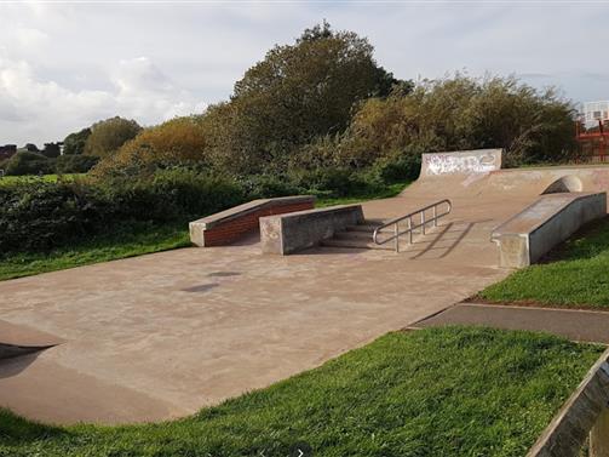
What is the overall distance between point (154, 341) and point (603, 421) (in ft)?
17.0

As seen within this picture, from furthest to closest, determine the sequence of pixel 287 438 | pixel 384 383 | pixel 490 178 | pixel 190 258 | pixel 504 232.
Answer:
pixel 490 178 > pixel 190 258 > pixel 504 232 > pixel 384 383 > pixel 287 438

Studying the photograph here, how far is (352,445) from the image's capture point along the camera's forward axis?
3.69 m

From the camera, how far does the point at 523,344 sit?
5495 mm

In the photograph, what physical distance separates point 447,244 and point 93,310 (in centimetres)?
683

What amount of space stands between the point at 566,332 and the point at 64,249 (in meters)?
11.4

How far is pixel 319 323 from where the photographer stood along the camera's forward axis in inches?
293

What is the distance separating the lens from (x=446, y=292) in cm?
863

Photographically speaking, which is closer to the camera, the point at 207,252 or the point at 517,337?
the point at 517,337

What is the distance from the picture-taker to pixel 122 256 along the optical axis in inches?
539

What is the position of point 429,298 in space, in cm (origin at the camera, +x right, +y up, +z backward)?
(167, -94, -832)

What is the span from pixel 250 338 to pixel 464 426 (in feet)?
11.2

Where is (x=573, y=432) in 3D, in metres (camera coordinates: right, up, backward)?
(1.01, -0.76, -2.34)

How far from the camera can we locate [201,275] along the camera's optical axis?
10969mm

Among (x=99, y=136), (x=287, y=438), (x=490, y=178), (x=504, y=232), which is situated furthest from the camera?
(x=99, y=136)

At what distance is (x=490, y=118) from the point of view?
25.3 meters

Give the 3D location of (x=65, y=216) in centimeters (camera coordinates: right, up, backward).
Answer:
(-578, 29, -1476)

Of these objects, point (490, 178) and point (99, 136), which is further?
point (99, 136)

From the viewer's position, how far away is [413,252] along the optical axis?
12.0 metres

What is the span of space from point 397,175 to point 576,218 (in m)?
12.2

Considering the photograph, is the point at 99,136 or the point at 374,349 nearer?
the point at 374,349

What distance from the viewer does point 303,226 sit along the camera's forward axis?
13.3m

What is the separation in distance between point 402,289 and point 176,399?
4561mm
